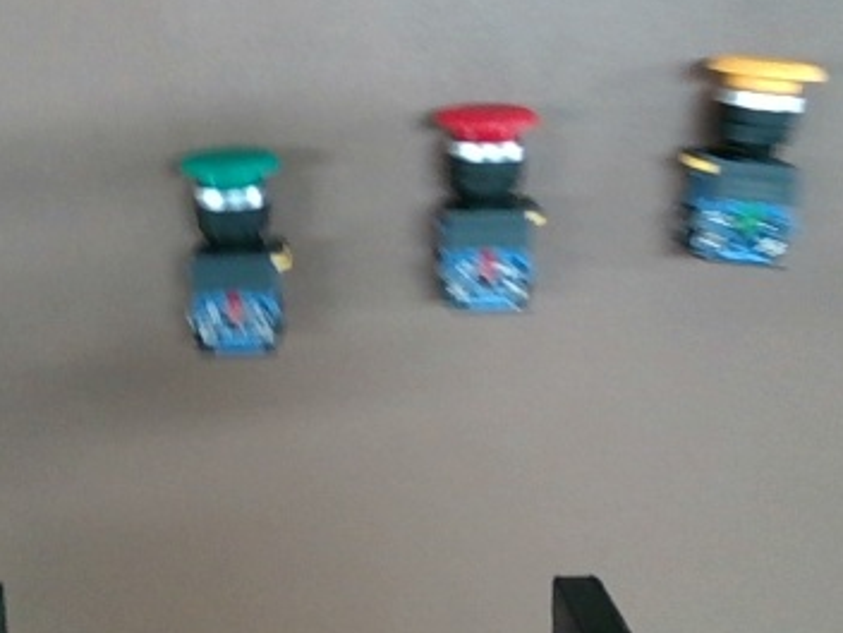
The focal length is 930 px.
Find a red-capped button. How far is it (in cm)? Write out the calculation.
Location: (470, 121)
Opposite edges: (437, 123), (537, 123)
Apparent size = 537 - 437 = 100 px
Physical size ≈ 3.8 cm
Distance = focal length · physical size / apparent size = 930 · 3.8 / 100 = 35.3 cm
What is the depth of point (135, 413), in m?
0.398
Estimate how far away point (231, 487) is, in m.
0.405
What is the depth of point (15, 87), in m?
0.368
